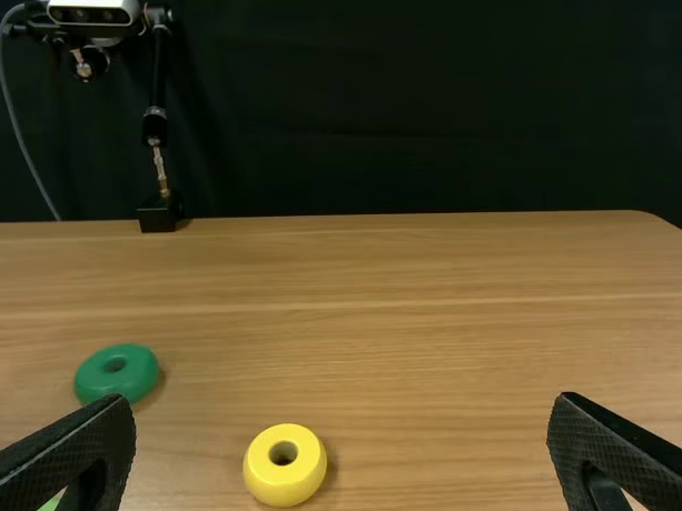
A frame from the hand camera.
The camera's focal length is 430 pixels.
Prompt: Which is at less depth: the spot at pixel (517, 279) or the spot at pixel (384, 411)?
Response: The spot at pixel (384, 411)

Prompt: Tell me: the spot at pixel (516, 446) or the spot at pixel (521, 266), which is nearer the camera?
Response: The spot at pixel (516, 446)

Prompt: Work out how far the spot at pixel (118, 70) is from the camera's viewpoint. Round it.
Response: 62 cm

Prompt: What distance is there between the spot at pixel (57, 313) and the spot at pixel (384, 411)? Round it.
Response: 33 cm

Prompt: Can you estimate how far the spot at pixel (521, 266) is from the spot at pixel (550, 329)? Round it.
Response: 12 cm

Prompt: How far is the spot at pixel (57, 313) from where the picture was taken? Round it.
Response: 42 cm

